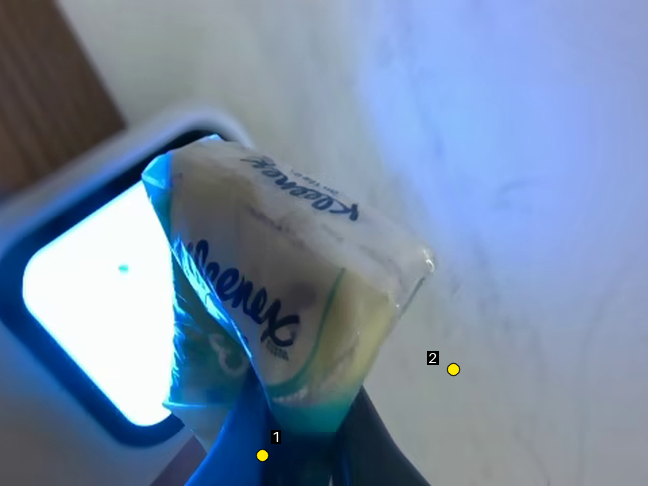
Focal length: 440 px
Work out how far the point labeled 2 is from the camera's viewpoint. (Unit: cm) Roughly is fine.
24 cm
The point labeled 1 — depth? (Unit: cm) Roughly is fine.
6 cm
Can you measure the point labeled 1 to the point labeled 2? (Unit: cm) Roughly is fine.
20 cm
